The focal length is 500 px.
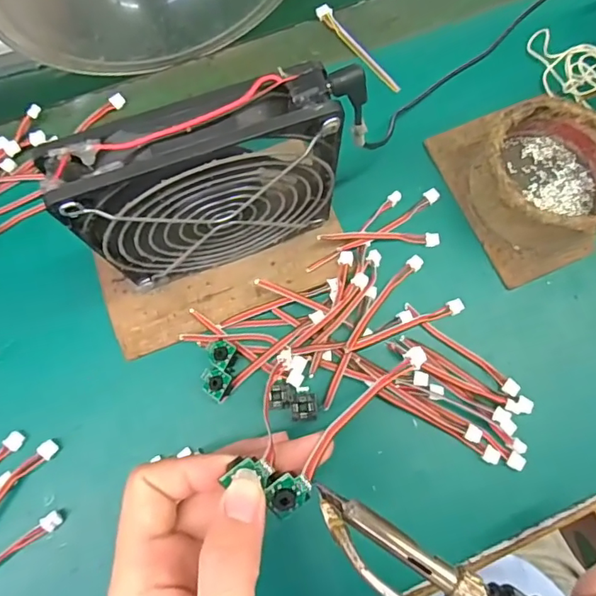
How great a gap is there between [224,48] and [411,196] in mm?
169

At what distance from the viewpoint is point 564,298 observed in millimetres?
300

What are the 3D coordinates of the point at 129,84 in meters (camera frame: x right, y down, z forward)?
(-0.115, -0.146, 0.335)

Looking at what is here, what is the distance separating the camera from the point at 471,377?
0.286m

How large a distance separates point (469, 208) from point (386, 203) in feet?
0.172

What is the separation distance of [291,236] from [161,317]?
90 mm

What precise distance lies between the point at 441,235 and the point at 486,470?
0.443 ft

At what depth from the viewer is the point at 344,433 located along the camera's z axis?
0.278 meters

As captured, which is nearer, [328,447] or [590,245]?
[328,447]

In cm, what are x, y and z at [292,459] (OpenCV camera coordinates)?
(-0.2, 6.0, 19.5)

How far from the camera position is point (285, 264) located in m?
0.302

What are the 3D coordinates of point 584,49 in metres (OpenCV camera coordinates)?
(0.200, -0.173, 0.335)

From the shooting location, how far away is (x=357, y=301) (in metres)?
0.289

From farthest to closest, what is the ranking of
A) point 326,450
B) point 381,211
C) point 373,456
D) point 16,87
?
point 16,87 > point 381,211 > point 373,456 > point 326,450

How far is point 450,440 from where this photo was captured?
278 mm

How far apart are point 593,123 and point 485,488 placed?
217 millimetres

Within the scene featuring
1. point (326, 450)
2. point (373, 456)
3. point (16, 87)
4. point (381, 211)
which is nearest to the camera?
point (326, 450)

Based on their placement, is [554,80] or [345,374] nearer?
[345,374]

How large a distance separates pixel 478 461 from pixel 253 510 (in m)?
0.150

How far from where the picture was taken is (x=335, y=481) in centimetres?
27.5

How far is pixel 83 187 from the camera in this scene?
186 millimetres

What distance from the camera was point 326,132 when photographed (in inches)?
7.74

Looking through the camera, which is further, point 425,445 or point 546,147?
point 546,147
